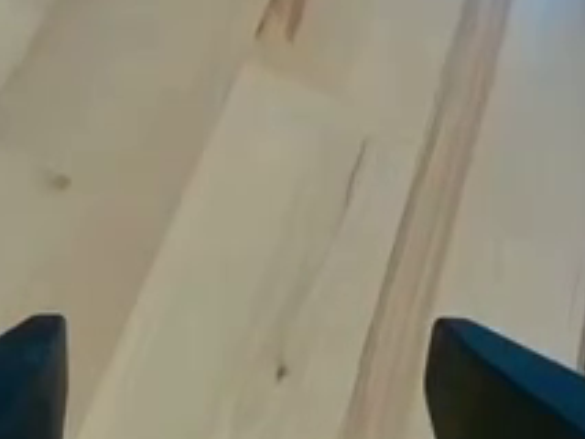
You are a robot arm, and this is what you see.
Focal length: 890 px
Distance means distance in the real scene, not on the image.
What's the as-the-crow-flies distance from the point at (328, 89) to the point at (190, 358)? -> around 156 mm
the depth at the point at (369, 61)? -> around 451 mm
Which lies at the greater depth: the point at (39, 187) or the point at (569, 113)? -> the point at (569, 113)
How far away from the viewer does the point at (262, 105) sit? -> around 420 mm
